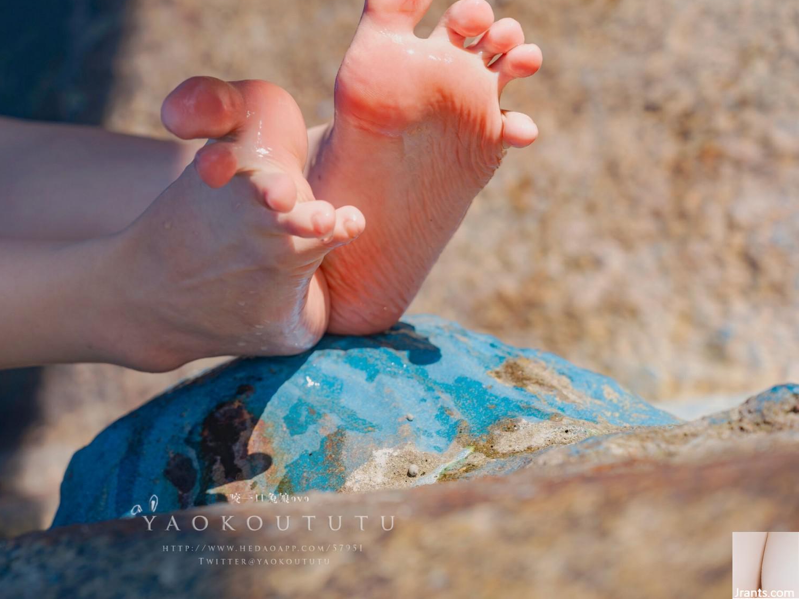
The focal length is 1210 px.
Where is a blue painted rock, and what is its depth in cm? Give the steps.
Position in the image: (343, 422)
Edge pixels: (71, 465), (667, 414)
Size in pixels = sqrt((667 - 71)^2 + (465 - 414)^2) = 598 px
Physical size ≈ 37.0 cm
Depth = focal length * physical size / size in pixels = 1210 * 37.0 / 598 = 74.9 cm
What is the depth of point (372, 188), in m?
0.730
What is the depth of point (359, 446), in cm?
71.4
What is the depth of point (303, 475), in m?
0.710
